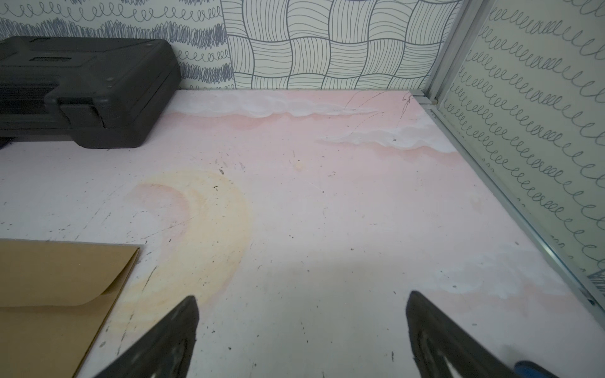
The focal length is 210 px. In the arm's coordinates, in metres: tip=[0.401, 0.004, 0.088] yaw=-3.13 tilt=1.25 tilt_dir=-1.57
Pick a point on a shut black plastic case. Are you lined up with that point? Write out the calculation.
Shut black plastic case: pixel (85, 91)
Where the gripper would land, going straight down: (295, 342)
Offset right in the image ≈ -0.226 m
Offset up in the image ≈ 0.186 m
Image right, in the arm's axes = (cos(yaw), sin(yaw)) = (cos(-3.13), sin(-3.13)) = (-1.000, -0.012)
Image up, in the arm's axes = (-sin(yaw), cos(yaw)) = (0.012, -1.000)
Move = offset right × image right + offset up × image up = -0.226 × (-1.000, -0.012) + 0.186 × (0.012, -1.000) = (0.228, -0.183) m
New position = tip + move = (0.401, 0.004) + (0.228, -0.183) = (0.629, -0.179) m
Distance to move = √(0.228² + (-0.183)²) = 0.292 m
Lined up (within 0.02 m)? 0.292 ≥ 0.02, so no
